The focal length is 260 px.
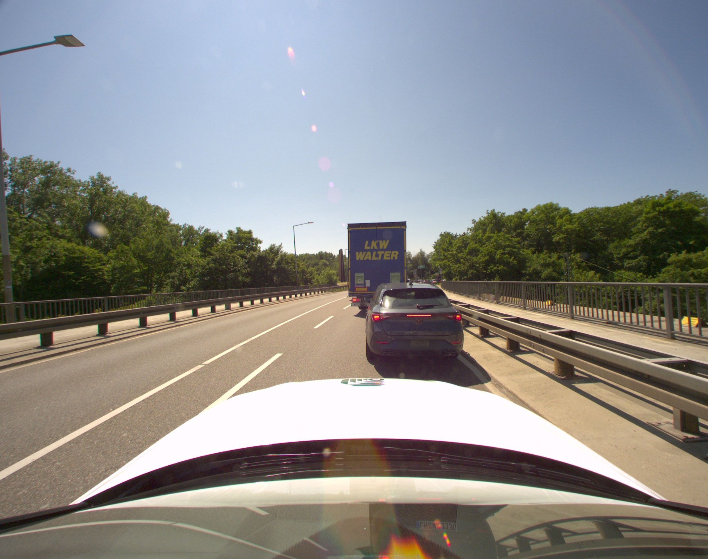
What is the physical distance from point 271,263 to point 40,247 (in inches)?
1061

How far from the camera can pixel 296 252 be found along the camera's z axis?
1300 inches

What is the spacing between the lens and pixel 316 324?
9.26 m

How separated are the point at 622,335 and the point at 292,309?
13.0 metres

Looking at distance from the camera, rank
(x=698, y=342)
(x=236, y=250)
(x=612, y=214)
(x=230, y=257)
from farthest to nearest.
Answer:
1. (x=612, y=214)
2. (x=236, y=250)
3. (x=230, y=257)
4. (x=698, y=342)

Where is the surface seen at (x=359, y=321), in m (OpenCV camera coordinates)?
(0.02, 1.58, 9.83)

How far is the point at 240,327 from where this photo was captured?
355 inches

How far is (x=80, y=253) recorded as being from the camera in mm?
33853

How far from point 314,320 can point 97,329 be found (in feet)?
23.1

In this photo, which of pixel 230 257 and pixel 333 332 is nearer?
pixel 333 332

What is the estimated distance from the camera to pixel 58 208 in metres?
44.6

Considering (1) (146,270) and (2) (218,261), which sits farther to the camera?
(1) (146,270)

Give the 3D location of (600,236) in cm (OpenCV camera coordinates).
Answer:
(5010, -841, 5487)

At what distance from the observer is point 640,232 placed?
156 feet

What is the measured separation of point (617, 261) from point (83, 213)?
9492 cm

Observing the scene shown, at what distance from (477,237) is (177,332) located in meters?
50.8

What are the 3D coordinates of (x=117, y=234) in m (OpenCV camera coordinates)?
(-43.66, -7.86, 47.98)

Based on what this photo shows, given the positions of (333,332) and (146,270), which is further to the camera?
(146,270)

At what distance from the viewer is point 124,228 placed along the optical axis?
50969 mm

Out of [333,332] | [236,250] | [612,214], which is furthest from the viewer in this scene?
[612,214]

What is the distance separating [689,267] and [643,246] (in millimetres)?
17653

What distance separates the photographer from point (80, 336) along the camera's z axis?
743 cm

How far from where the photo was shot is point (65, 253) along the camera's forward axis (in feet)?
99.2
